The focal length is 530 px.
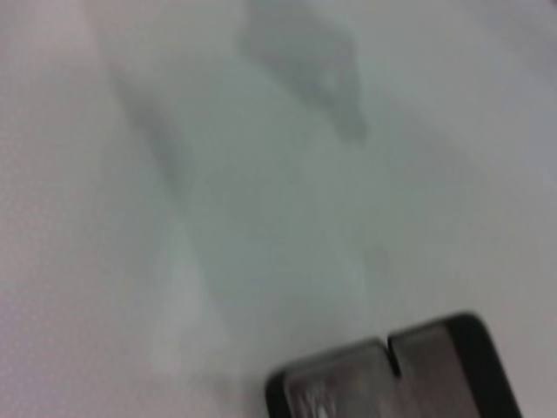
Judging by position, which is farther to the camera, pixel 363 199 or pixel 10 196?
pixel 363 199

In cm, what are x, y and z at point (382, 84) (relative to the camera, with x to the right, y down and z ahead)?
(6.3, -8.1, 34.0)

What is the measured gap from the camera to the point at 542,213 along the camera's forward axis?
1.374 ft

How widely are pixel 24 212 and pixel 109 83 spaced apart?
0.07 m

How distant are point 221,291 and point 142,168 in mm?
60

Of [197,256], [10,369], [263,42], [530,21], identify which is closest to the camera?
[10,369]

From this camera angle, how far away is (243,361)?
214 millimetres

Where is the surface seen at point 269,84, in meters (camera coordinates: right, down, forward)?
(-0.008, -0.066, 0.277)

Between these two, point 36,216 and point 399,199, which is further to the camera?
point 399,199

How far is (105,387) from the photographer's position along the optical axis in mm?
180

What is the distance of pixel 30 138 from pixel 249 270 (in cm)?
10.0

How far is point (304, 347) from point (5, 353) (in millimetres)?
118

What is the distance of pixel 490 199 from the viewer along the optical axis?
0.37 metres

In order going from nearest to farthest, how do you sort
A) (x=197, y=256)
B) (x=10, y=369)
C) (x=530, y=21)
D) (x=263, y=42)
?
(x=10, y=369) → (x=197, y=256) → (x=263, y=42) → (x=530, y=21)

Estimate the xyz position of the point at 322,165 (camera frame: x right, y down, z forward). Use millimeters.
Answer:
(20, -24, 279)

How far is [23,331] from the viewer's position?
0.561 ft

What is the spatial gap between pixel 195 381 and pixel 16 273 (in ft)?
0.24

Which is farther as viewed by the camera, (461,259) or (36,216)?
(461,259)

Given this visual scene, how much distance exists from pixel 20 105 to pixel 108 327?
8.6 centimetres

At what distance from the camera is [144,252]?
20.3 cm

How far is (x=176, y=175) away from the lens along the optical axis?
222mm

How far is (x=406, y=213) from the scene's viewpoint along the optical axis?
30.8 cm

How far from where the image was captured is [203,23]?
0.26m
